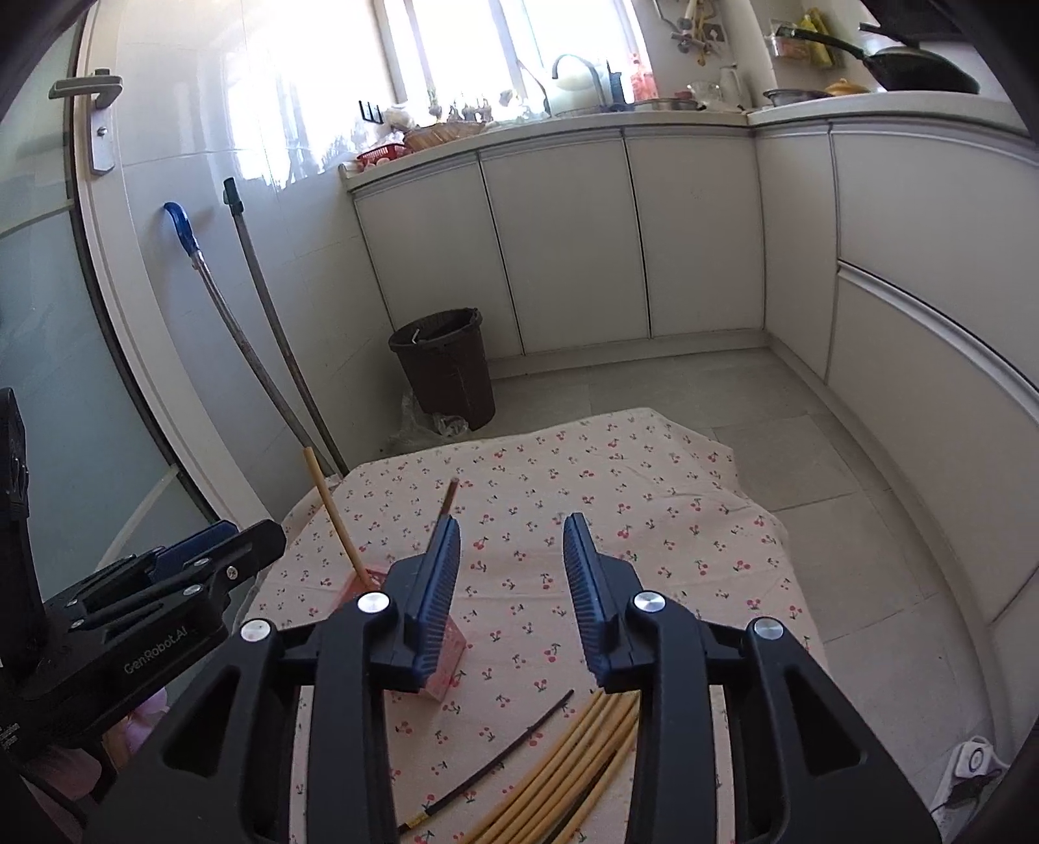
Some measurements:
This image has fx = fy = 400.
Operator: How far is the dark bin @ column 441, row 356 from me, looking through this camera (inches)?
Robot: The depth is 38.3 inches.
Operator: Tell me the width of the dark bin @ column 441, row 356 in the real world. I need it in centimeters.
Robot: About 21.8 centimeters across.
